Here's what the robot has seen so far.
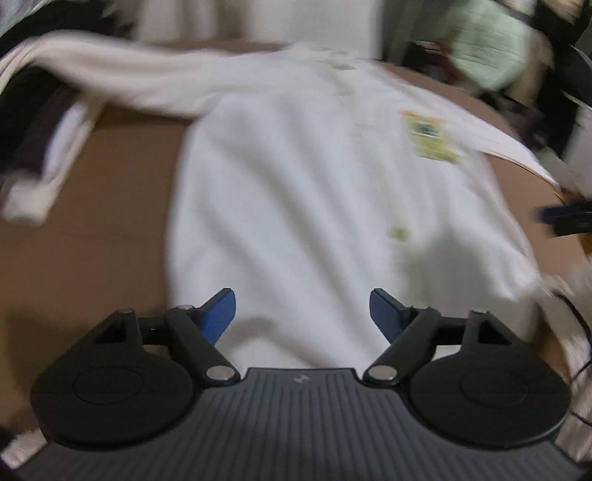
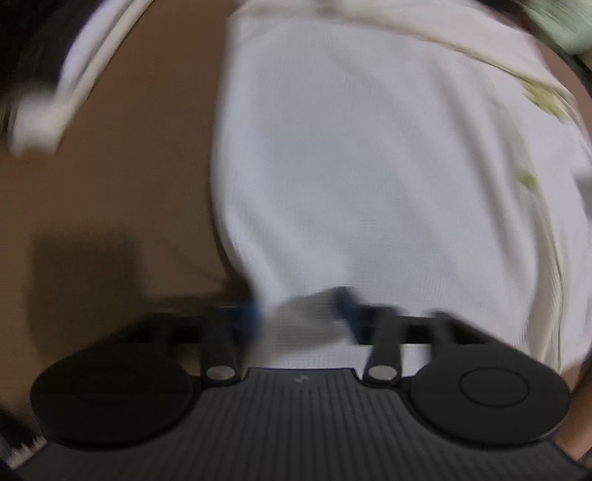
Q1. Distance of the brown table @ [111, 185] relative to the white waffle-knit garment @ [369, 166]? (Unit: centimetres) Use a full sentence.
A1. Between the white waffle-knit garment @ [369, 166] and the brown table @ [111, 185], the distance is 17.8 centimeters.

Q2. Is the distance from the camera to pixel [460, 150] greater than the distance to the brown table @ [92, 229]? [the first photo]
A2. Yes

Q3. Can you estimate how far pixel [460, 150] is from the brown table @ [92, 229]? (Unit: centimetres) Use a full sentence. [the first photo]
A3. A straight line from the brown table @ [92, 229] to pixel [460, 150] would be 58.2 centimeters long.

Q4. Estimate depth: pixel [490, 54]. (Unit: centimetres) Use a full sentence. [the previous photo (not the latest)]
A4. The camera is separated from pixel [490, 54] by 74.8 centimeters.

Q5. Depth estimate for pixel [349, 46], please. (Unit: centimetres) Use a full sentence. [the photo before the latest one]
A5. Measured from the camera, pixel [349, 46] is 75.6 centimeters away.

